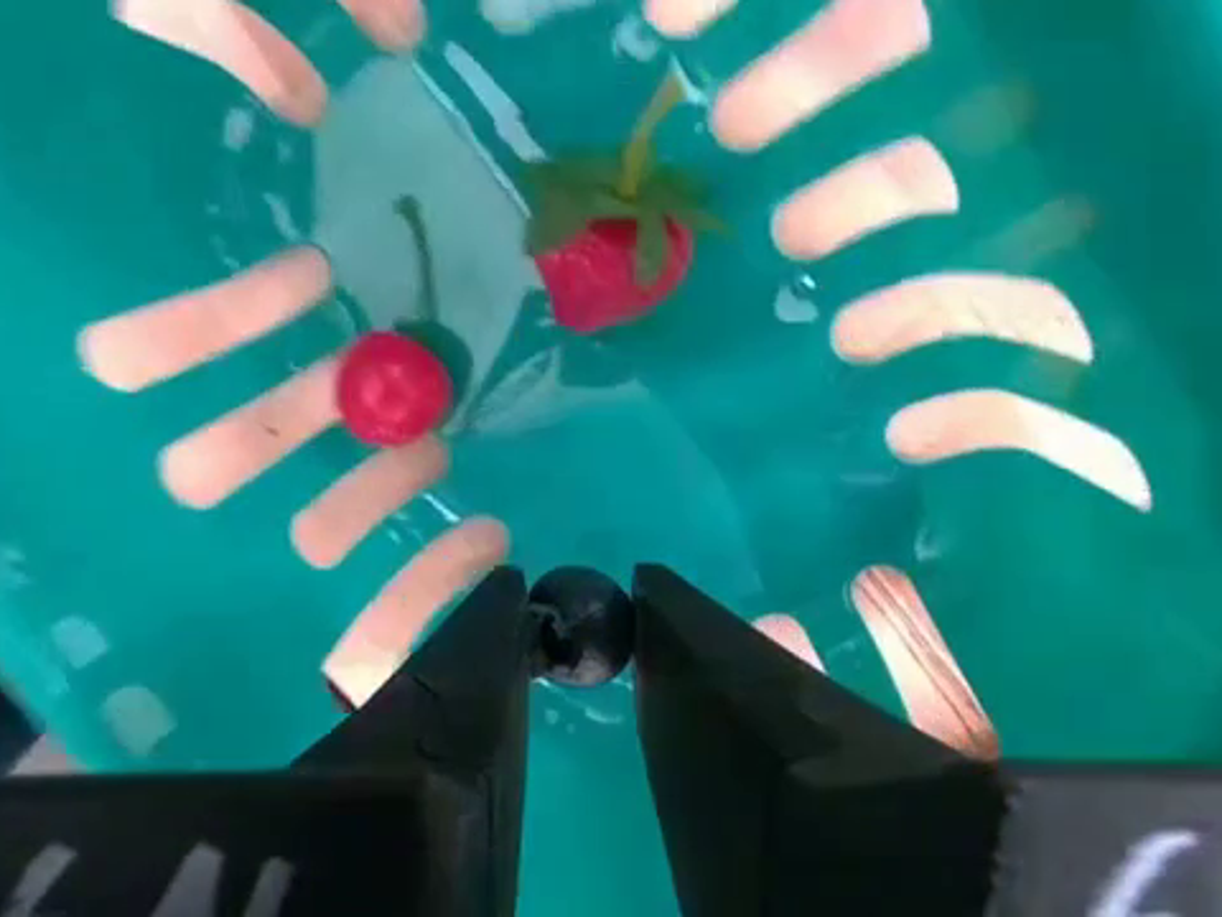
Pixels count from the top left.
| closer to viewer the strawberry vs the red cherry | The strawberry |
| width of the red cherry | 0.026 meters |
